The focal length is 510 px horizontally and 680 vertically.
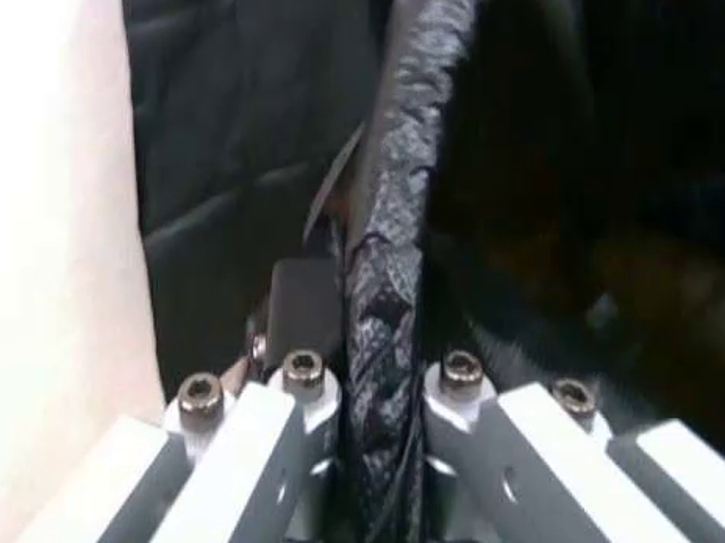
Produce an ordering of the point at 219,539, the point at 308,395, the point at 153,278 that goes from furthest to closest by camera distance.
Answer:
the point at 153,278 → the point at 308,395 → the point at 219,539

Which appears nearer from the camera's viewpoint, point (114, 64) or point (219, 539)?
point (219, 539)

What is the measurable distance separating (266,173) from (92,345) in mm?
179

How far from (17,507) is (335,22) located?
401 millimetres

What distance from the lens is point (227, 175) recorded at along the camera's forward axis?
33.2 centimetres

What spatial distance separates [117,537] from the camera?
0.066 m

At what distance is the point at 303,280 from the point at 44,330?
1.128ft

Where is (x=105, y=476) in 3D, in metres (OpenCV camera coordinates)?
(-0.037, 0.022, 0.070)

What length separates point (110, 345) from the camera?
1.284 ft

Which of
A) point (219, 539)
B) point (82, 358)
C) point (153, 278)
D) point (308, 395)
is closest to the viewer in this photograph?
point (219, 539)

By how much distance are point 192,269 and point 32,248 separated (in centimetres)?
12.6

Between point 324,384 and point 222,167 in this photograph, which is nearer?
point 324,384

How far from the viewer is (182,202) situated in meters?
0.314

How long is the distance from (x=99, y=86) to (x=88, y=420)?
21.1 centimetres

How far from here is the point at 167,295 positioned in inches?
12.76

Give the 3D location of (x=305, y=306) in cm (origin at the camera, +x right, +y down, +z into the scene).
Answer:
(-1.2, 0.6, 10.7)

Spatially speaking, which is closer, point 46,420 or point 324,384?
point 324,384

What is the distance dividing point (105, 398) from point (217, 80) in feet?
0.755

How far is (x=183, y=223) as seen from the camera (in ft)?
1.048

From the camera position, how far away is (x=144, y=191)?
11.66 inches

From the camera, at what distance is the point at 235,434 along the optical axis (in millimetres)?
76

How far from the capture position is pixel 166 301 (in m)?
0.324

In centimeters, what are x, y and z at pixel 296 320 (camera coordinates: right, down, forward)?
(-1.4, 0.8, 10.5)
